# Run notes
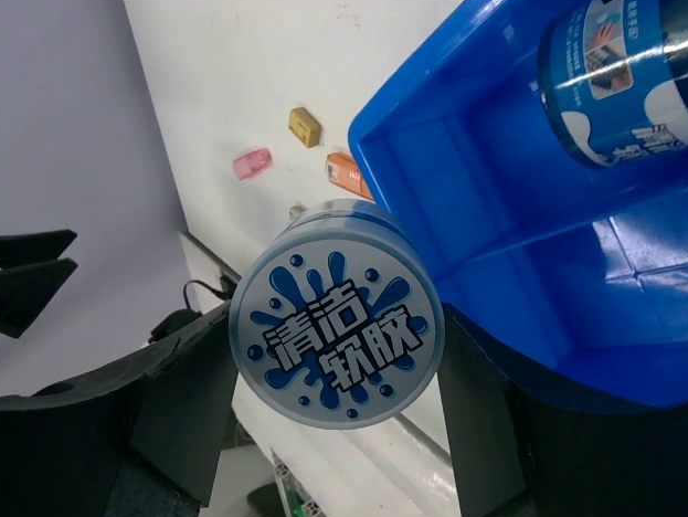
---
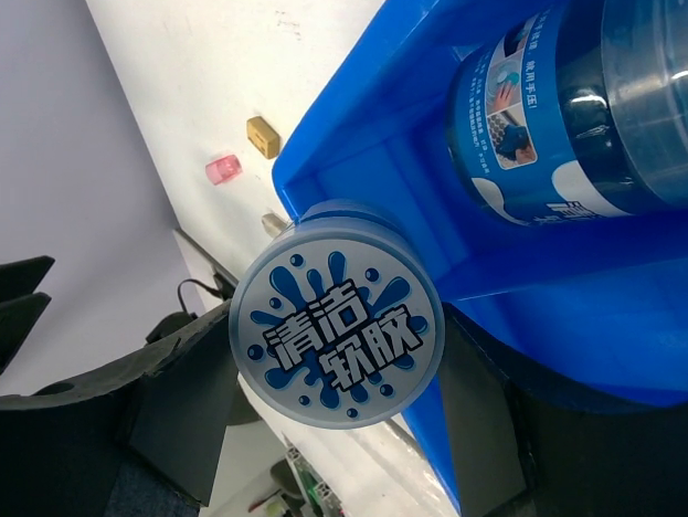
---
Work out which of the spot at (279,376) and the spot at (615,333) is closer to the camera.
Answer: the spot at (279,376)
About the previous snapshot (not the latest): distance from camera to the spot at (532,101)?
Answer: 0.221 metres
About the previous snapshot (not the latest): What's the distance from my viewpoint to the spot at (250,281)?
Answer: 0.123 metres
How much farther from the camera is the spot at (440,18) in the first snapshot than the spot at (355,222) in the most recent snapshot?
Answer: 0.125 metres
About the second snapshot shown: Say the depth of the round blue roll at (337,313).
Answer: 0.122 metres
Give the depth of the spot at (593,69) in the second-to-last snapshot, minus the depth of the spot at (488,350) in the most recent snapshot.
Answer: 0.044 metres
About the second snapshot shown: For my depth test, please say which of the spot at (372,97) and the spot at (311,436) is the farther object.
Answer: the spot at (311,436)
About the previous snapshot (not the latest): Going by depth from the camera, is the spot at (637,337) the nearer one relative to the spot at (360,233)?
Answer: no
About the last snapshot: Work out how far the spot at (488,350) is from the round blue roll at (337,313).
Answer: 0.043 metres
